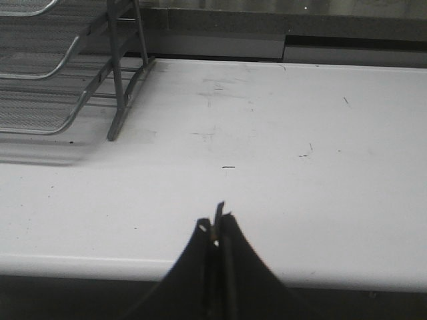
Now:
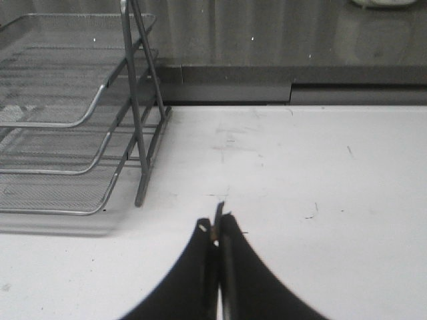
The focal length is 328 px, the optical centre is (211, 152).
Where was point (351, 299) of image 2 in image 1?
[351, 230]
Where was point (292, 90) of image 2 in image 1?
[286, 46]
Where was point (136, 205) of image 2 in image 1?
[108, 139]
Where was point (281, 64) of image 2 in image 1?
[275, 12]
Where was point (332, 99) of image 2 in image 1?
[327, 56]
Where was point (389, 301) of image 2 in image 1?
[395, 233]
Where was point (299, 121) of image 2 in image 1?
[292, 75]
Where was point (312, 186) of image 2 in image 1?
[306, 129]
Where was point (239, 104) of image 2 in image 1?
[228, 58]
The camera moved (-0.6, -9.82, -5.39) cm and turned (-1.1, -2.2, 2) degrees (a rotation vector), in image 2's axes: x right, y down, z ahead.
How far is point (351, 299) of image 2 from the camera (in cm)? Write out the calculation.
Same point in image 1: (351, 230)
Lens distortion: small
With the camera's turn undone = (351, 230) rotated by (1.1, 2.2, -2) degrees = (368, 219)
Parallax in y = 219 - 299 = -80 px
Pixels from centre = 219 - 152 = 67 px
Depth = (focal length × move down - pixels from centre × move ahead) / parallax = (328 × (-9.82) - 67 × (-5.39)) / (-80) = (-3220.96 - (-361.13)) / (-80) = -2859.83 / (-80) = 35.7 cm
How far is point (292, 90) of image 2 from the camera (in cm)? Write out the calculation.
Same point in image 1: (286, 46)
Lens distortion: small
With the camera's turn undone = (286, 46) rotated by (1.1, 2.2, -2) degrees = (296, 35)
Parallax in y = 35 - 90 = -55 px
Pixels from centre = 35 - 152 = -117 px
Depth = (focal length × move down - pixels from centre × move ahead) / parallax = (328 × (-9.82) - (-117) × (-5.39)) / (-55) = (-3220.96 - 630.63) / (-55) = -3851.59 / (-55) = 70.0 cm
